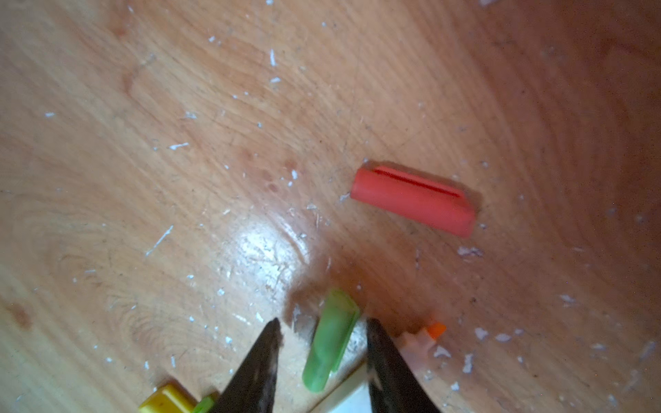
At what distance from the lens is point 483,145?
83 mm

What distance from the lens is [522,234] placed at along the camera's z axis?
0.09m

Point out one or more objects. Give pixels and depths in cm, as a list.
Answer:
- green cap (331, 339): 9.2 cm
- red cap (415, 200): 8.1 cm

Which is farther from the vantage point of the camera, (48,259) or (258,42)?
(48,259)

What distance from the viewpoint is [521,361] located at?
0.09 metres

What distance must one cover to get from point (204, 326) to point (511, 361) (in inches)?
5.33

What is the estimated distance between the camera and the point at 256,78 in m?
0.09

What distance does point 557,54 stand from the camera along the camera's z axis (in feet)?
0.25

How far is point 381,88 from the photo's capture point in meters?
0.09

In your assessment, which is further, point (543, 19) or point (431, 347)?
point (431, 347)

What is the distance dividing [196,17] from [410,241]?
118mm

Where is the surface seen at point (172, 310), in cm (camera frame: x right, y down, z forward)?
(-7.4, 5.1, 11.4)

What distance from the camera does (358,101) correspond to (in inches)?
3.42

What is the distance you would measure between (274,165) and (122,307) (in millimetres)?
109

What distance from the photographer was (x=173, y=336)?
117 mm

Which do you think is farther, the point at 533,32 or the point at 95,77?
the point at 95,77

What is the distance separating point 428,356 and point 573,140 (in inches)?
3.64

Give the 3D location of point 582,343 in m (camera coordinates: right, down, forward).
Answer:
(0.099, 0.051, 0.088)
